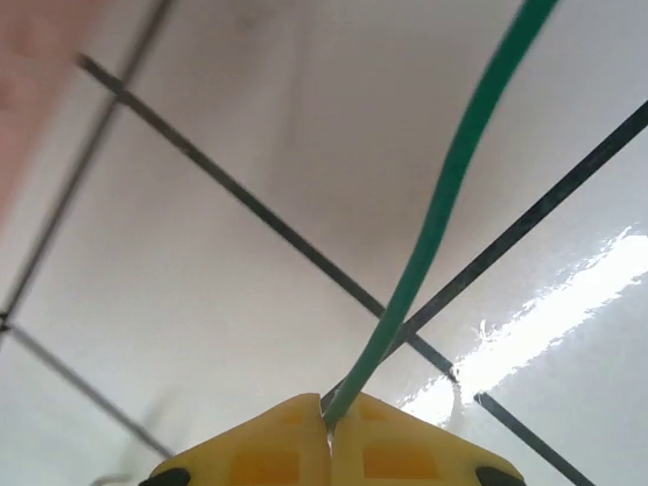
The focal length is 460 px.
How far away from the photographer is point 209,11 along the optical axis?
110mm

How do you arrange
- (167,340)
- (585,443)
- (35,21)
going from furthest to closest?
(167,340), (585,443), (35,21)

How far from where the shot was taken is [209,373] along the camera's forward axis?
14.7 centimetres

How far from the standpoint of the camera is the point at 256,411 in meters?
0.147

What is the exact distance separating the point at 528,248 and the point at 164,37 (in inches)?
4.06

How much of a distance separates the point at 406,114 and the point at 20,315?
14.6 cm

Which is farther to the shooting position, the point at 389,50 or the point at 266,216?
the point at 266,216

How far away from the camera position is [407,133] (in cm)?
10.8

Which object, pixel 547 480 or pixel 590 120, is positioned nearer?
pixel 590 120

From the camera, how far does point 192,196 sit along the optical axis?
0.127 m

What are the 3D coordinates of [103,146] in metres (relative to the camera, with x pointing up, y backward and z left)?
(0.027, -0.129, 0.062)

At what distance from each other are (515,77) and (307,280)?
71 millimetres

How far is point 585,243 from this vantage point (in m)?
0.107

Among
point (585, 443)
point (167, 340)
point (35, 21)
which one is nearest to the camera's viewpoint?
point (35, 21)

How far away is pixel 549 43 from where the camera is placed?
0.096m

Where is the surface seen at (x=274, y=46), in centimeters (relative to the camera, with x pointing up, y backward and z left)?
(4.6, -10.9, 1.2)

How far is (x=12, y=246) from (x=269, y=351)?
0.302 feet

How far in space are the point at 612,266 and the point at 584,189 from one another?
20 millimetres

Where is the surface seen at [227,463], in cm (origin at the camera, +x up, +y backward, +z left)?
(-3.2, -6.6, 1.4)

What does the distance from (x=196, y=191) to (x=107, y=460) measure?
11.9cm

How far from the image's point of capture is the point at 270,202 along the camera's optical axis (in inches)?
4.81

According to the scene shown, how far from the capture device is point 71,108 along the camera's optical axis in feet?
0.416

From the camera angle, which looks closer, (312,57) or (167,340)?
(312,57)
